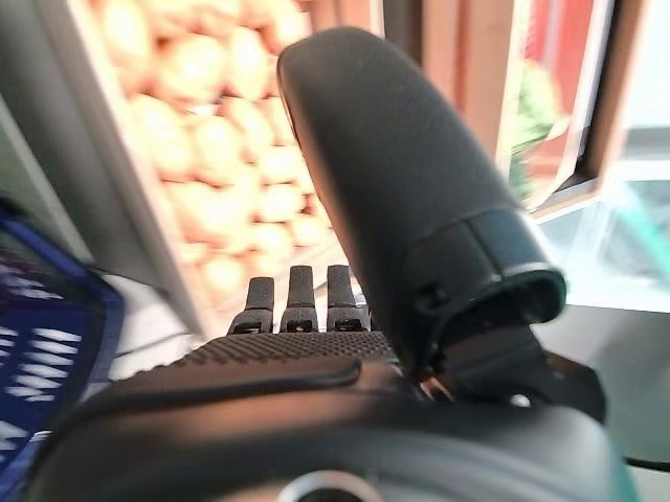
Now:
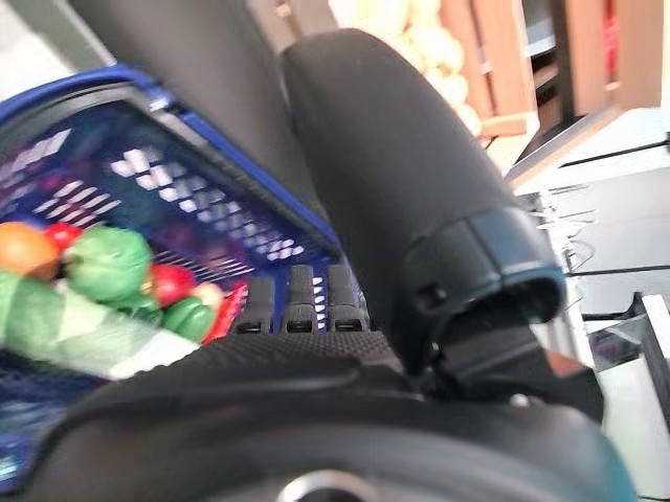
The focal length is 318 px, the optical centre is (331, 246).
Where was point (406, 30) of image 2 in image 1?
[262, 102]
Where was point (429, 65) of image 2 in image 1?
[282, 144]
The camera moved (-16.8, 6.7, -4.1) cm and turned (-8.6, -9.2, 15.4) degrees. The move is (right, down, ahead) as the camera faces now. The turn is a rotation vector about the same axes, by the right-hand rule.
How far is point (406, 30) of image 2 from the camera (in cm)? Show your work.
Same point in image 1: (262, 102)
Lens distortion: small
With the camera's turn undone = (262, 102) rotated by (8.6, 9.2, -15.4) degrees = (267, 65)
Disparity in x = 267 − 406 = -139 px
Pixels from centre = 267 − 331 = -64 px
Depth = (focal length × move right − pixels from centre × move ahead) / disparity = (318 × (-16.8) − (-64) × (-4.1)) / (-139) = (-5342.4 − 262.4) / (-139) = -5604.8 / (-139) = 40.3 cm
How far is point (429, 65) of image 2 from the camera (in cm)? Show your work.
Same point in image 1: (282, 144)
Lens distortion: small
With the camera's turn undone = (282, 144) rotated by (8.6, 9.2, -15.4) degrees = (299, 102)
Disparity in x = 299 − 429 = -130 px
Pixels from centre = 299 − 331 = -32 px
Depth = (focal length × move right − pixels from centre × move ahead) / disparity = (318 × (-16.8) − (-32) × (-4.1)) / (-130) = (-5342.4 − 131.2) / (-130) = -5473.6 / (-130) = 42.1 cm
